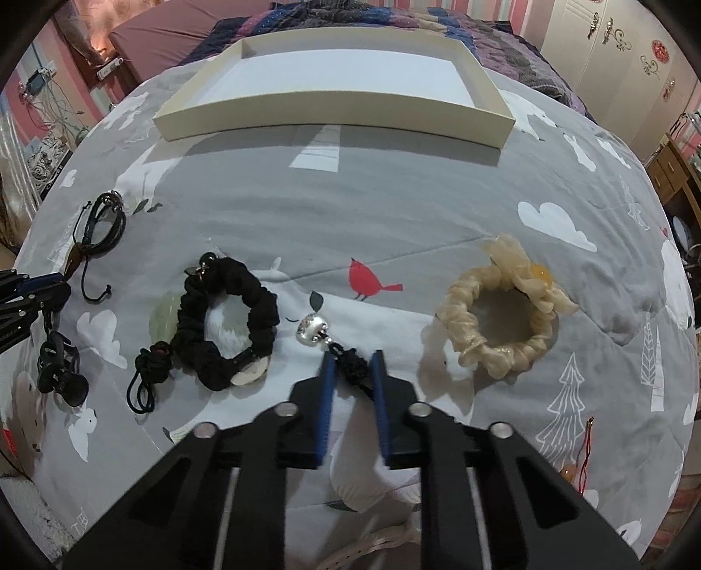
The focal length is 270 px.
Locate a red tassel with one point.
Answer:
[585,447]

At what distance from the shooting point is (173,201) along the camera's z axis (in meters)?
0.170

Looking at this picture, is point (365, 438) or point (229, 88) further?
point (229, 88)

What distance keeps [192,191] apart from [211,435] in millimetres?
180

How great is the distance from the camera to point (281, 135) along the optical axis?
7.50 inches

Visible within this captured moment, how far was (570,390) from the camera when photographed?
0.377 ft

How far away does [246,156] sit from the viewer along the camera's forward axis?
0.599 feet

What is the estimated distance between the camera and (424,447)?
6.6 centimetres

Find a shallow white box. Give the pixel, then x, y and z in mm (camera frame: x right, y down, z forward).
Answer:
[332,116], at (-15, -135, 182)

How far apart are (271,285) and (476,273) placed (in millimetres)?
109

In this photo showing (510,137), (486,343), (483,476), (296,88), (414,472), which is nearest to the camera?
(483,476)

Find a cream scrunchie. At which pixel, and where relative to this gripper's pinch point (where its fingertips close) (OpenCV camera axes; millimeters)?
(495, 316), offset (79, -21, 5)

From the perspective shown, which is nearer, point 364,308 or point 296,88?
point 364,308

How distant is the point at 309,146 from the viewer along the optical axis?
0.603 ft

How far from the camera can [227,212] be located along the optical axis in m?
0.162

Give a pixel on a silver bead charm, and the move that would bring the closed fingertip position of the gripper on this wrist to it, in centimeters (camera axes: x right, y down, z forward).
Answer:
(312, 329), offset (-2.0, -1.6, 0.4)

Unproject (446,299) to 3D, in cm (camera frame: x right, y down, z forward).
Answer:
(5.1, 0.6, 13.8)

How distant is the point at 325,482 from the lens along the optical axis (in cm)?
10.5

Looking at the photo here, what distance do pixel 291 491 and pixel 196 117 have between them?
28.8 centimetres

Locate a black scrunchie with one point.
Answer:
[228,307]

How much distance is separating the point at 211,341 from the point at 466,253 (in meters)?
0.152

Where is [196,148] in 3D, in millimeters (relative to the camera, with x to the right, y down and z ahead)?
(-141, -127, 193)
